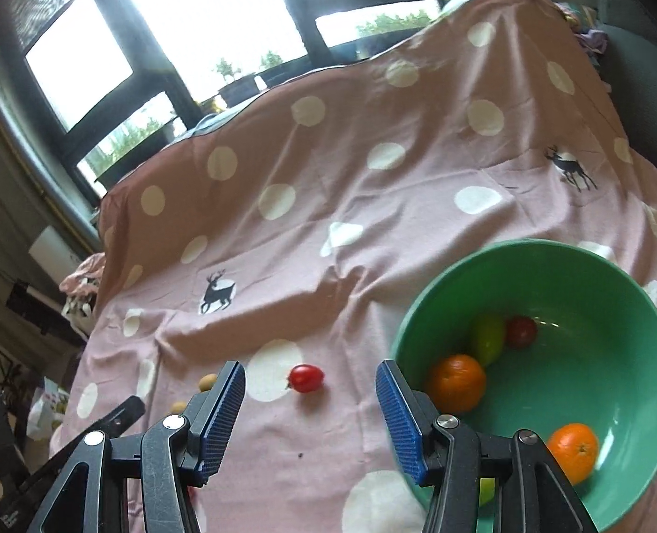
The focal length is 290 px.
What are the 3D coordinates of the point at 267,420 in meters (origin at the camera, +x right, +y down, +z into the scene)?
(-0.055, 0.139, 0.230)

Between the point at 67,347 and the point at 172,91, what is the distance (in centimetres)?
163.6

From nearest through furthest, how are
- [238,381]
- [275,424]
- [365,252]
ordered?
1. [238,381]
2. [275,424]
3. [365,252]

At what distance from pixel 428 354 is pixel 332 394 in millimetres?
92

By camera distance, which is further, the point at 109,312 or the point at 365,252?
the point at 109,312

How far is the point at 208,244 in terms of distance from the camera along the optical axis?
502 mm

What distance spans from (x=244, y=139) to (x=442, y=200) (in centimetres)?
37.5

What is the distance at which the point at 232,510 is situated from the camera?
0.556 ft

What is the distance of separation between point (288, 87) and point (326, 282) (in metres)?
0.427

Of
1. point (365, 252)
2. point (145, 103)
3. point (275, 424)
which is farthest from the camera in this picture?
point (145, 103)

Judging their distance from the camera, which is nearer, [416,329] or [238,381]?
[238,381]

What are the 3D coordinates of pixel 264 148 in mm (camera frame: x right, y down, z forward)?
(-117, -222, 499)

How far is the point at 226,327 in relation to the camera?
0.995 feet

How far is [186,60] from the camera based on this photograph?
0.868 m

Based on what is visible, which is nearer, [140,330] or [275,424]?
[275,424]

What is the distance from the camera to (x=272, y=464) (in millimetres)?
197

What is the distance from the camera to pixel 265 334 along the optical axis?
299 mm

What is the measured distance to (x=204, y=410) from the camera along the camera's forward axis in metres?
0.076

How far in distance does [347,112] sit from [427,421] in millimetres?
518

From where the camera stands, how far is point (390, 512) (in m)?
0.126

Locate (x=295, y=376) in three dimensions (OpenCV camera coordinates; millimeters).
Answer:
(-27, 93, 232)

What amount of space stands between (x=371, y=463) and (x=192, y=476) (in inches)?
5.77

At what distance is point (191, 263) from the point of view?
483mm
